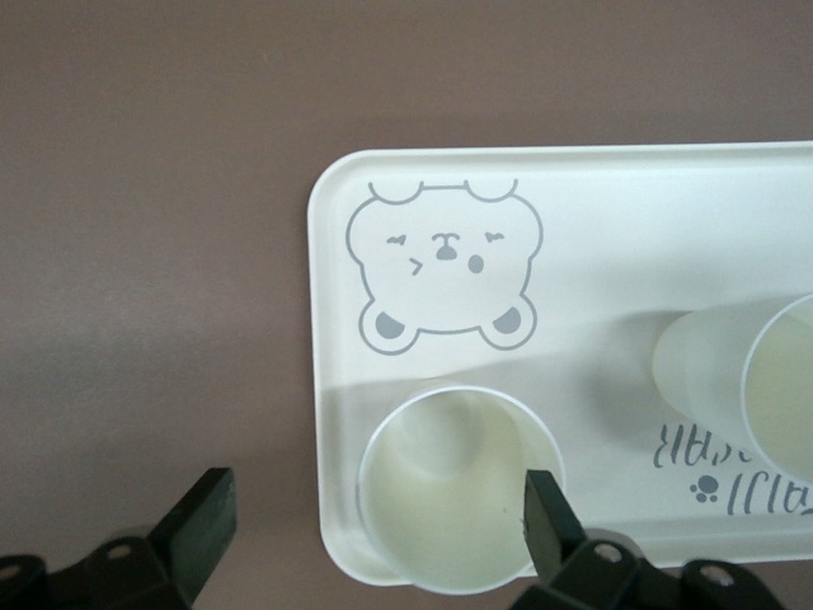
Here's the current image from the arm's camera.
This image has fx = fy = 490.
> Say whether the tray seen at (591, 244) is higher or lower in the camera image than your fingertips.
The tray seen at (591, 244) is higher in the camera image.
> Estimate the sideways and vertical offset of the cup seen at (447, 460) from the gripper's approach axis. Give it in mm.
You'd move 30 mm right and 24 mm down.
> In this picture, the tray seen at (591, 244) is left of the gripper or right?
Hmm, right.
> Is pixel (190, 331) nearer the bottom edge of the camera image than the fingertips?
No.
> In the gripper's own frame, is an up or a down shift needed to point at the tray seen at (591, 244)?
Shift up.
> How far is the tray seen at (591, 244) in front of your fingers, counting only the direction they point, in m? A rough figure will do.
Around 0.11 m forward.
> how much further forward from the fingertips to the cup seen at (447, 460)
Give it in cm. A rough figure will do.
The cup seen at (447, 460) is 9 cm ahead.
